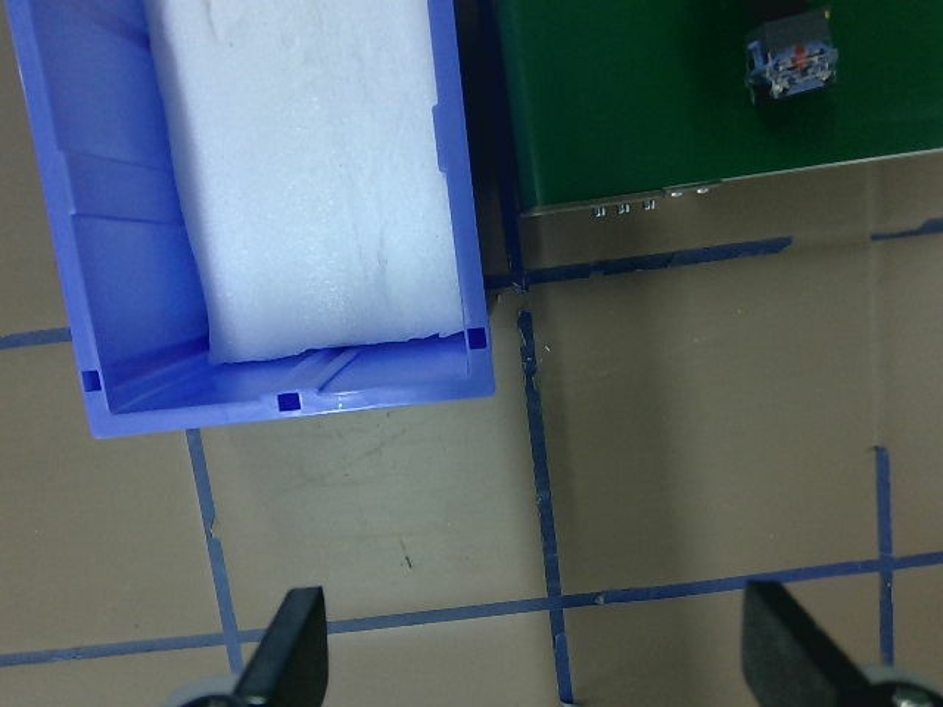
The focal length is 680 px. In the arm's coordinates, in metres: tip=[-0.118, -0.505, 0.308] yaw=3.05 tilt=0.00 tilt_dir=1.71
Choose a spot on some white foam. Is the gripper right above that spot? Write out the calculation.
White foam: at (299, 102)
Spot straight below the gripper: (496, 386)
Offset right in the picture: about -0.112 m
Offset up in the picture: about 0.179 m
Picture right, in the arm's axes = (cos(yaw), sin(yaw)) = (cos(3.05), sin(3.05)) = (-0.996, 0.091)
Picture up, in the arm's axes = (-sin(yaw), cos(yaw)) = (-0.091, -0.996)
Move = offset right * picture right + offset up * picture up = -0.112 * (-0.996, 0.091) + 0.179 * (-0.091, -0.996) = (0.095, -0.188) m
New position = tip + move = (-0.118, -0.505) + (0.095, -0.188) = (-0.023, -0.693) m
Distance to move = sqrt(0.095^2 + (-0.188)^2) = 0.211 m
Lined up (within 0.02 m)? 0.211 >= 0.02, so no
